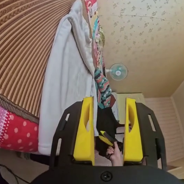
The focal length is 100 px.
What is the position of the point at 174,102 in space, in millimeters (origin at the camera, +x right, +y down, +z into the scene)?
(3508, 381, 3182)

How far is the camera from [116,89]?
10.257 ft

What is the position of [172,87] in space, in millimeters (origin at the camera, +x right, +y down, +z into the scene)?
(3010, -227, 2874)

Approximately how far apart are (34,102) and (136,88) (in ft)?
10.54

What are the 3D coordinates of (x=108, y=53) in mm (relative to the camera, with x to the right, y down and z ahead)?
(329, -858, 2078)

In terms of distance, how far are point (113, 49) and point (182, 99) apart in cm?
326.3

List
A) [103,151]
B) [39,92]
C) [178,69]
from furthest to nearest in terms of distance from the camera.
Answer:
[178,69], [103,151], [39,92]

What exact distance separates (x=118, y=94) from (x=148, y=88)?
3.531 ft

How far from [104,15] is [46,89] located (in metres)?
1.80

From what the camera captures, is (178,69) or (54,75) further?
(178,69)

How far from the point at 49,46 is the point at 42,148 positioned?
0.956ft

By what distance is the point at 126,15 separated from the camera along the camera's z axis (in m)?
1.36

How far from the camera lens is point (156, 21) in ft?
4.33

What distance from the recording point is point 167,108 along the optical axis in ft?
10.30

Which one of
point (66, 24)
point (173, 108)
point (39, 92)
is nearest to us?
point (39, 92)

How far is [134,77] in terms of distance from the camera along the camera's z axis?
103.32 inches

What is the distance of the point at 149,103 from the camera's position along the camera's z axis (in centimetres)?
332.9

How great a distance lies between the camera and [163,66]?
217.3 cm

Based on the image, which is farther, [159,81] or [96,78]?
[159,81]

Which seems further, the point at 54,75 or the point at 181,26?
the point at 181,26

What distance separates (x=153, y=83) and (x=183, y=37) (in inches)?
66.71

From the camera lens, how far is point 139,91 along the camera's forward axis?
314.0 centimetres

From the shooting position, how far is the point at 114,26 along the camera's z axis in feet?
5.17
